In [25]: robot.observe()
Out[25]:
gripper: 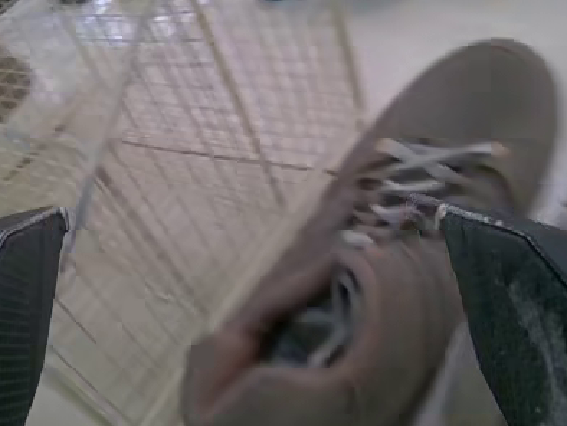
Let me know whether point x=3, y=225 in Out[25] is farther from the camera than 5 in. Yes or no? no
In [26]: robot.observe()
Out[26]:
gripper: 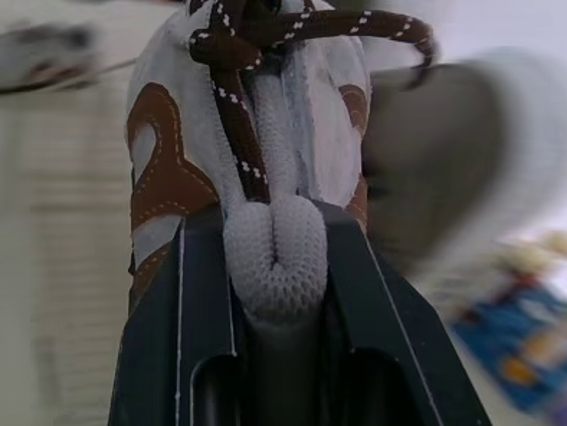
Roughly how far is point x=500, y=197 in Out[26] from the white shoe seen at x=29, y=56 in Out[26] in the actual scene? 18.8 in
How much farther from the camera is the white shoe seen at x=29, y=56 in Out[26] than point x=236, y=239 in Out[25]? 8.1 in
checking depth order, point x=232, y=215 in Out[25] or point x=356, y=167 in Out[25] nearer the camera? point x=356, y=167 in Out[25]
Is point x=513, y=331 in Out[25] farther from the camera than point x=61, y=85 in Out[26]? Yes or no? no
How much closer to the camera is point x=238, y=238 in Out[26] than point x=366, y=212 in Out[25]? 6.1 in
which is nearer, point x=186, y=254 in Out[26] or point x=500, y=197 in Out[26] point x=186, y=254 in Out[26]
